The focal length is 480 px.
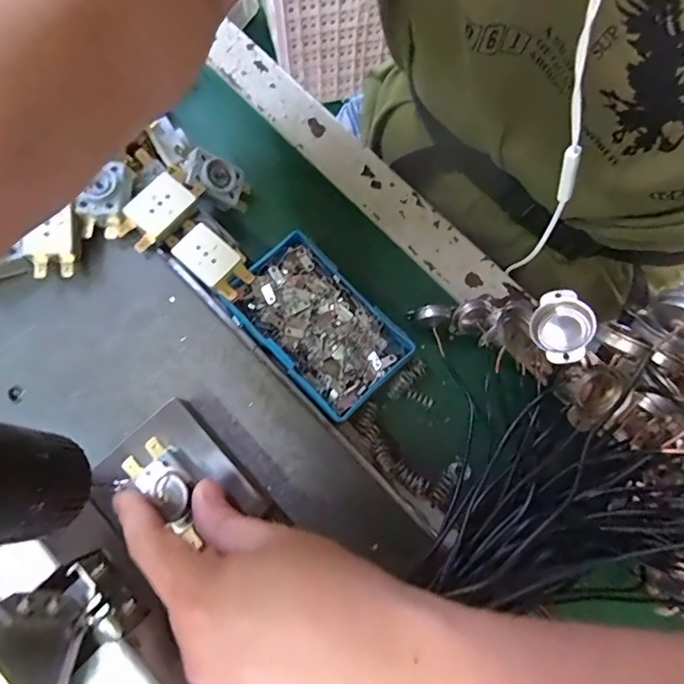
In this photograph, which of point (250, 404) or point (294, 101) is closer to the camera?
point (250, 404)

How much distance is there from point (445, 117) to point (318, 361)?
18.3 centimetres

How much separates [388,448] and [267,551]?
12.8 cm

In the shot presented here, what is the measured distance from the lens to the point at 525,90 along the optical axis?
0.265 metres

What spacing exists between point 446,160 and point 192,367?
23.8 cm

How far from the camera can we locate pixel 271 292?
0.323 m

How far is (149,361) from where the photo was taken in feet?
0.970

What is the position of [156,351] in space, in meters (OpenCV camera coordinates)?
(-0.114, 0.006, 0.297)

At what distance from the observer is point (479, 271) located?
343mm

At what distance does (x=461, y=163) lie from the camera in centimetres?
35.9

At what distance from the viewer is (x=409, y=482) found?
11.78 inches

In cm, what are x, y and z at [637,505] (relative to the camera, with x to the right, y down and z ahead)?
(14.8, 8.2, 24.1)

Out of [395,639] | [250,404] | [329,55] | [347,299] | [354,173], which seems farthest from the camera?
[329,55]

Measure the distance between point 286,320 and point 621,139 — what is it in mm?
212

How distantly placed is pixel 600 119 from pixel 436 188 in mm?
144

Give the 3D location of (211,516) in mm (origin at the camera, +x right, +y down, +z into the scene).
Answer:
(-62, 83, 231)

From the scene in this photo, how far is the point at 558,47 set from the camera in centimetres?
23.3

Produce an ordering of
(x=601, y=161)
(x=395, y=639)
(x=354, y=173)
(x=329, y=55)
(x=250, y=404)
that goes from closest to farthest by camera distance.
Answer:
(x=395, y=639) → (x=601, y=161) → (x=250, y=404) → (x=354, y=173) → (x=329, y=55)

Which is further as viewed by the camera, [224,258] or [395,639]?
[224,258]

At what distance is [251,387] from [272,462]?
0.153 ft

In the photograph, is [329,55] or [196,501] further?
[329,55]

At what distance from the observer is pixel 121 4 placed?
0.566 ft

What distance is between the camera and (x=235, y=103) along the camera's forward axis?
0.337 meters
